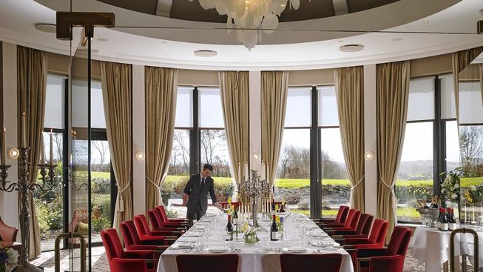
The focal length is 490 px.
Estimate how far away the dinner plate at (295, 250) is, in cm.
469.5
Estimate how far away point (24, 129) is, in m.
4.098
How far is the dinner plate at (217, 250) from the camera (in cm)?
471.5
